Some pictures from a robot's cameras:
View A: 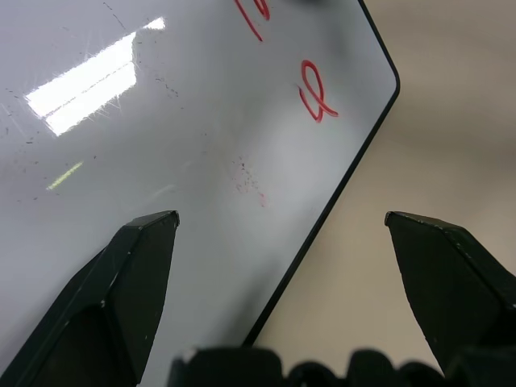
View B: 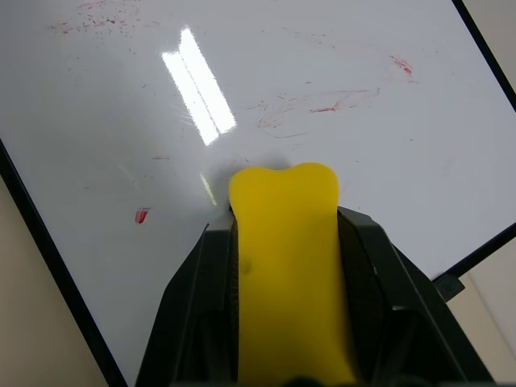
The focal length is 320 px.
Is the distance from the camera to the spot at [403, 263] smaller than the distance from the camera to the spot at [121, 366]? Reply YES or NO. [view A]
NO

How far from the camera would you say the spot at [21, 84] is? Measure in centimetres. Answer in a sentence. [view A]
That's 9.7 centimetres.

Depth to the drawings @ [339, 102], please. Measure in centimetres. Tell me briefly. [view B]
Estimated at 12.4 centimetres.

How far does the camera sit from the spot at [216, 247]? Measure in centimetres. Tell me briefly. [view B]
Close to 7.6 centimetres.

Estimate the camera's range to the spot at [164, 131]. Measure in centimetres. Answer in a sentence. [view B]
I'd estimate 10.8 centimetres.

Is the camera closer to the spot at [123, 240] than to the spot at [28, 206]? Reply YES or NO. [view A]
YES

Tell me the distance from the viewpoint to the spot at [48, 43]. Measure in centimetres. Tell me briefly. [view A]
Depth: 10.1 centimetres.

